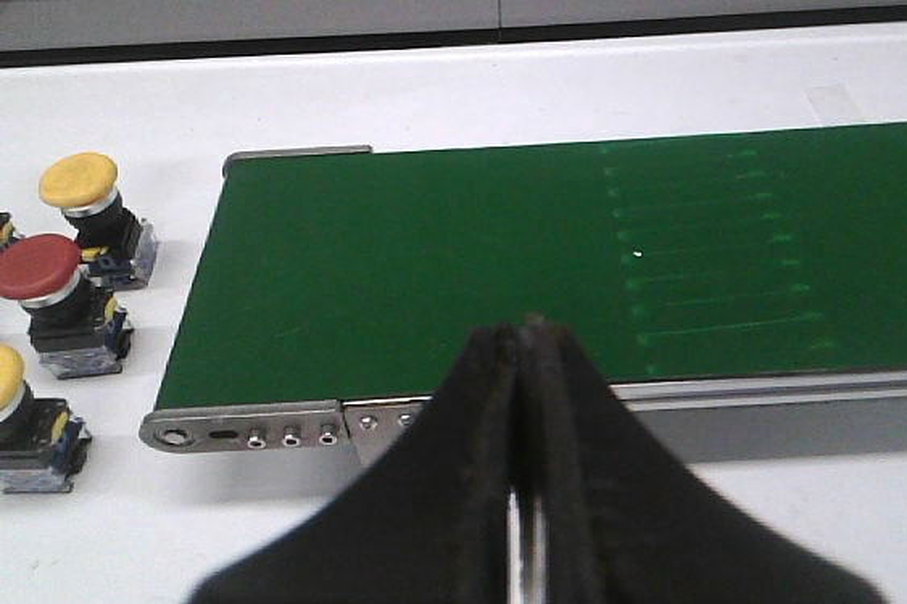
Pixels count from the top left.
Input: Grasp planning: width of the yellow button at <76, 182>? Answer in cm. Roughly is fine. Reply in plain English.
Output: The estimated width of the yellow button at <76, 182> is 4 centimeters.
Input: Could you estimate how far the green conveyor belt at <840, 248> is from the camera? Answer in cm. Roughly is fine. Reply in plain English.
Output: From the lens, the green conveyor belt at <840, 248> is about 37 centimeters away.
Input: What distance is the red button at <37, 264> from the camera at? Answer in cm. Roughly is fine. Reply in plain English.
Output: The estimated depth of the red button at <37, 264> from the camera is 37 centimeters.
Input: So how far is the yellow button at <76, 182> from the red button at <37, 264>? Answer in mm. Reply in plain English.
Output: Straight-line distance, the yellow button at <76, 182> to the red button at <37, 264>: 54 millimeters.
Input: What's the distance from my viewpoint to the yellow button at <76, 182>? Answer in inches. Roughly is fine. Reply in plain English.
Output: In this image, the depth of the yellow button at <76, 182> is roughly 16 inches.
